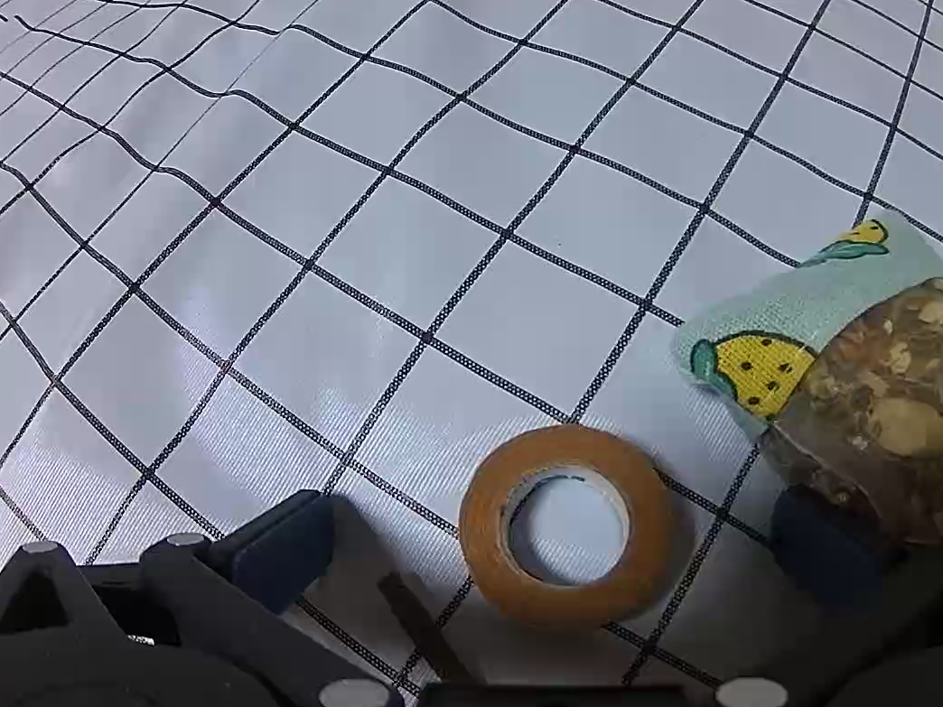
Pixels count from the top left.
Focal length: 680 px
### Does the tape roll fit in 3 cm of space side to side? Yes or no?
No

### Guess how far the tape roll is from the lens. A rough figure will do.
The camera is 14 cm from the tape roll.

